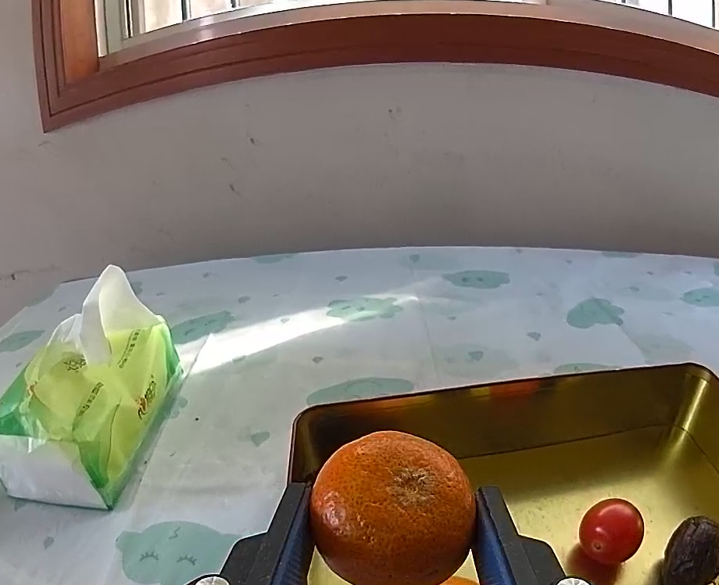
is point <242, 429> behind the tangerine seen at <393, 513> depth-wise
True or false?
true

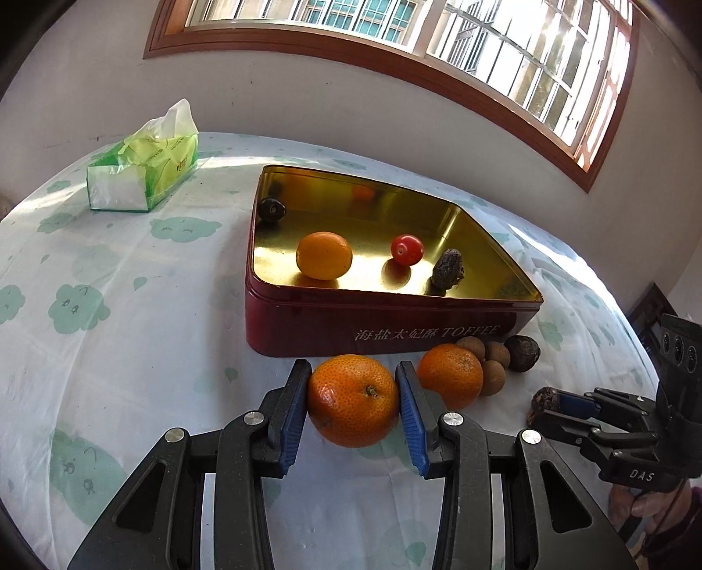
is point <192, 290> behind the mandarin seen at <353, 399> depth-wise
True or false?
true

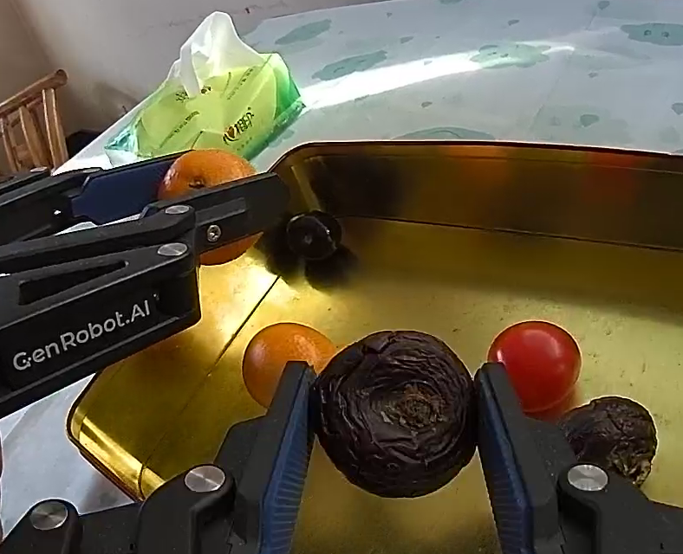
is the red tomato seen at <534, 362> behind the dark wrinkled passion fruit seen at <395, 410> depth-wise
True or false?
true

